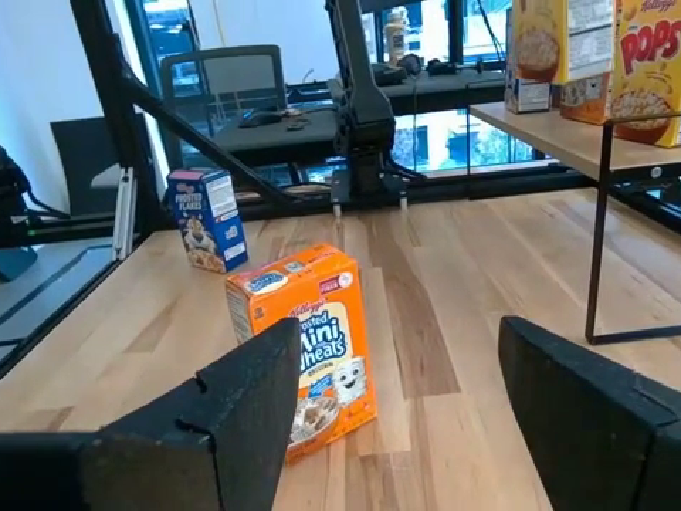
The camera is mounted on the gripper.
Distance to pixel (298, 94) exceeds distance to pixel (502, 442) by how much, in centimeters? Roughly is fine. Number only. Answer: 184
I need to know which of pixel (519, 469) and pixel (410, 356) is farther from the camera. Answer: pixel (410, 356)
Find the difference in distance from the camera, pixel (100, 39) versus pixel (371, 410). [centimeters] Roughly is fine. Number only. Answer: 33
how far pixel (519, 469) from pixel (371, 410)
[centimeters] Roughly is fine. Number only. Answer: 10
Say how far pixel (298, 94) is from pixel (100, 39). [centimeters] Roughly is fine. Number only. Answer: 155
